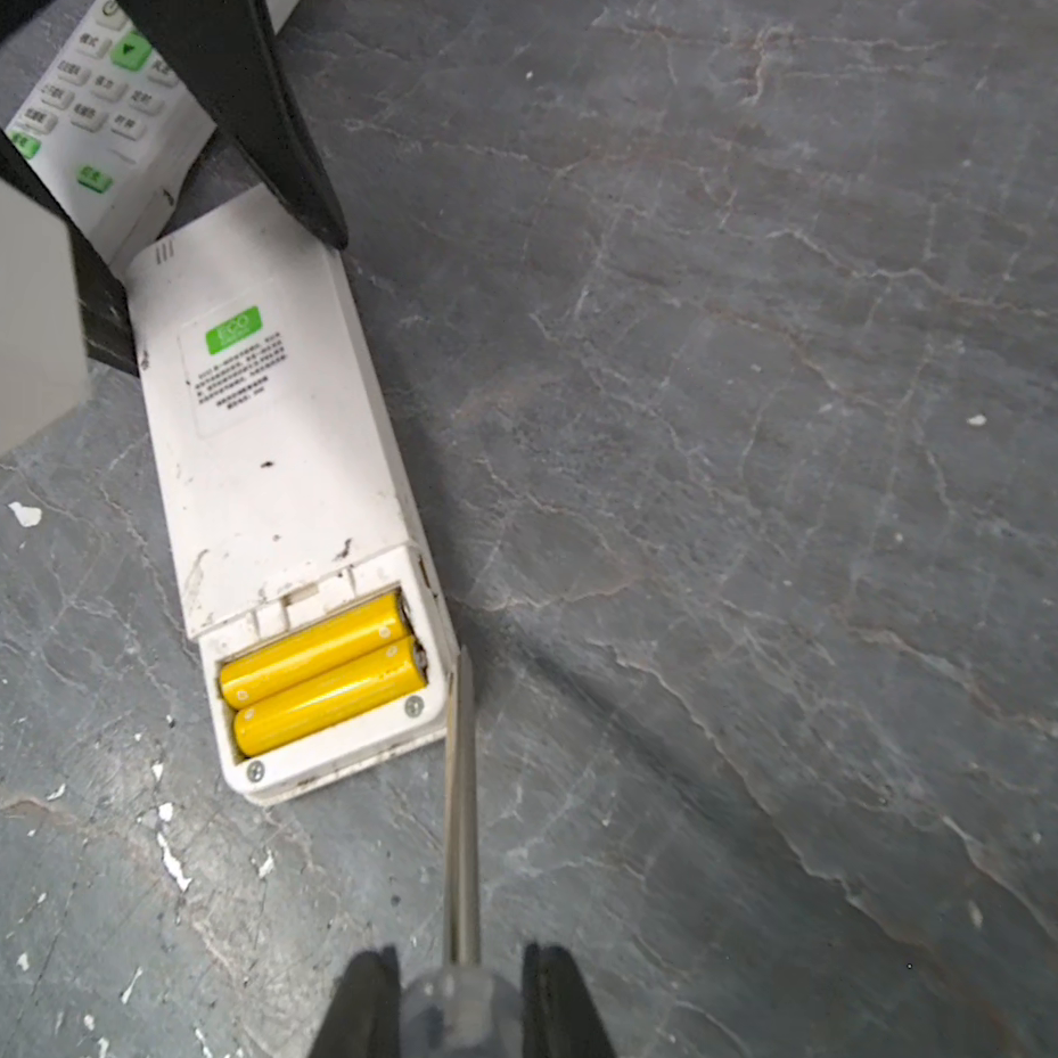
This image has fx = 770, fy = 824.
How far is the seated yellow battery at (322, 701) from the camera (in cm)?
16.2
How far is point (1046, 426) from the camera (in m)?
0.152
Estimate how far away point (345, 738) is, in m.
0.153
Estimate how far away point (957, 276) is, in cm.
16.4
